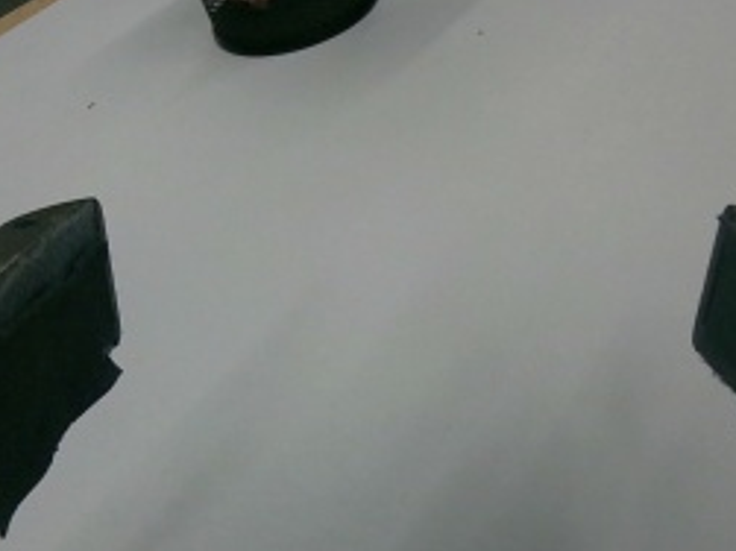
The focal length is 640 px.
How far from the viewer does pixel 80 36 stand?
351 mm

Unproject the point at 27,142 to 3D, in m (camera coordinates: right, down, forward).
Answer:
(-0.154, -0.061, 0.284)

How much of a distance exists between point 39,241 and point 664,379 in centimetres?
12.9

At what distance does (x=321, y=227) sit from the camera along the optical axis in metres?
0.202

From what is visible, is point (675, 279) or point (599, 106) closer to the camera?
point (675, 279)

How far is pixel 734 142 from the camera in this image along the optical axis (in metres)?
0.187

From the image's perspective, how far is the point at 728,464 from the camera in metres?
0.129

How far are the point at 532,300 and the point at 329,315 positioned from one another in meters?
0.055

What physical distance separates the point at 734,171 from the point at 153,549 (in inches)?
7.11

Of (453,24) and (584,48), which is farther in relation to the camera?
(453,24)

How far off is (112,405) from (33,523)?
0.033 meters

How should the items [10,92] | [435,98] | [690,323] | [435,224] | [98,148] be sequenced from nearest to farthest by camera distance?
[690,323], [435,224], [435,98], [98,148], [10,92]

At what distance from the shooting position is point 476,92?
9.11 inches

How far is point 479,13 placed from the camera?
0.268 meters

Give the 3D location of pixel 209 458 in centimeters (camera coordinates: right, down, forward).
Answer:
(-3.9, 4.5, 15.6)

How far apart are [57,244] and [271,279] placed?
0.360 ft

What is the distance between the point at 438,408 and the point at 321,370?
0.108ft

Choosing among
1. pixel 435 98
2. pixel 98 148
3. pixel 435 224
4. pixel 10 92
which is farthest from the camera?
pixel 10 92

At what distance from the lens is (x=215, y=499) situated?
0.489 feet

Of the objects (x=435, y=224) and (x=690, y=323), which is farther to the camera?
(x=435, y=224)

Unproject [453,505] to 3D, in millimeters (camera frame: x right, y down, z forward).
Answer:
(18, 48, 136)

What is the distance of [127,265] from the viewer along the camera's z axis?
0.692 feet

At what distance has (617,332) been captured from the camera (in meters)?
0.154
